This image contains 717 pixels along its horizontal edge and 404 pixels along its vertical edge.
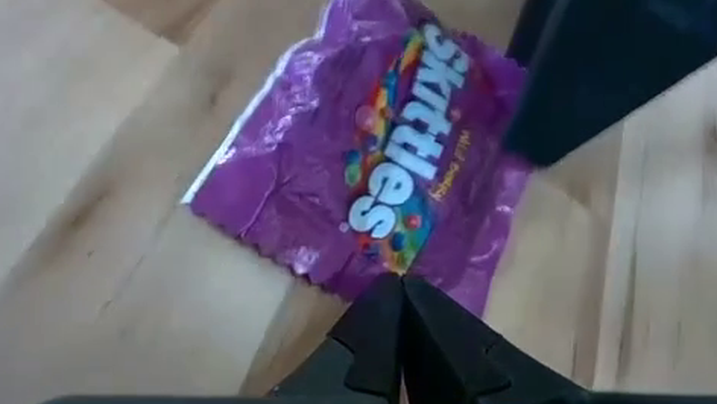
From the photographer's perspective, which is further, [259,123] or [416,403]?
[259,123]

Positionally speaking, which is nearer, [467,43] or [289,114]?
[289,114]

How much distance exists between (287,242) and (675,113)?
0.597ft

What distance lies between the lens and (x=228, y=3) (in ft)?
0.40

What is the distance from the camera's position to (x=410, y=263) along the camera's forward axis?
0.12m

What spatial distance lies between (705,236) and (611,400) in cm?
18.7

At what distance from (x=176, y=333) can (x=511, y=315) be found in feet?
0.28

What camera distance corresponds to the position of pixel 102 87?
10.1 cm

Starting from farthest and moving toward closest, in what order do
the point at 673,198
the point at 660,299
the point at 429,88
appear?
the point at 673,198 > the point at 660,299 > the point at 429,88

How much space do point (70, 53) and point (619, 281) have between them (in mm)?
160

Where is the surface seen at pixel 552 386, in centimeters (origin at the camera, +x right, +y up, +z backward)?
(2.4, -2.3, -5.9)

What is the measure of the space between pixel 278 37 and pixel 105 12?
0.129ft

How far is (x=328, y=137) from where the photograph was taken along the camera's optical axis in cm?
11.4

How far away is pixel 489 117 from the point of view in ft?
0.44

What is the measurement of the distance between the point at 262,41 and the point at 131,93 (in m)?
0.04

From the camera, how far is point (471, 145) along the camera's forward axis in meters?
0.13

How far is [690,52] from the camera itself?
8.9cm

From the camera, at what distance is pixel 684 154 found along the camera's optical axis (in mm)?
197

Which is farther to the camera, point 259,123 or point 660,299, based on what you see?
point 660,299

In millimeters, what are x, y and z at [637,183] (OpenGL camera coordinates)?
(99, 7, -175)

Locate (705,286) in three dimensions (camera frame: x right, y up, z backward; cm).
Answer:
(12.4, -3.0, -17.3)

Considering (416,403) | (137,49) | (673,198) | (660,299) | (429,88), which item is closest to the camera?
(416,403)

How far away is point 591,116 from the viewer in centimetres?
10.9
